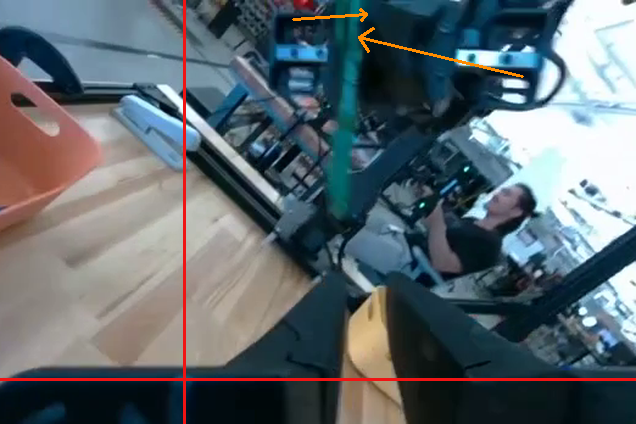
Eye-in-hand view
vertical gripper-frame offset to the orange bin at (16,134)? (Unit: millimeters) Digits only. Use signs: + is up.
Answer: 11
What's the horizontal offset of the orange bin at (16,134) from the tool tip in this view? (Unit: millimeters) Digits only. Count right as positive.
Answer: -291
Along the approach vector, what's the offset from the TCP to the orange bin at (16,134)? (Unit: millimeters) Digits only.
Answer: 250
